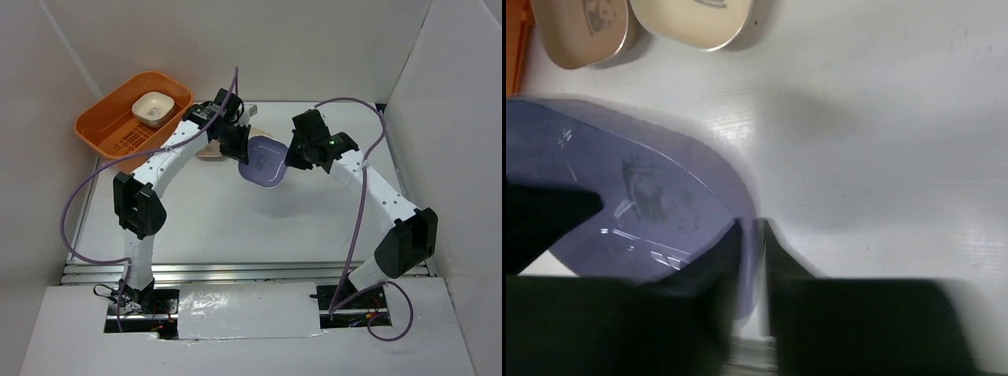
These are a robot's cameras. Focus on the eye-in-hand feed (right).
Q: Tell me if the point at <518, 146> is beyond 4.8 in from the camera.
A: yes
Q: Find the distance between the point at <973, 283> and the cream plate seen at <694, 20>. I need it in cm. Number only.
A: 40.1
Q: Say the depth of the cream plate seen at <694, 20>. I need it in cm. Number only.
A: 33.8
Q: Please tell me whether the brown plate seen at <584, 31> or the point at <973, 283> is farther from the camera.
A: brown plate seen at <584, 31>
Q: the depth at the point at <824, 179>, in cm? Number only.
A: 33.0
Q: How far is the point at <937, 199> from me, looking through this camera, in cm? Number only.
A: 29.5
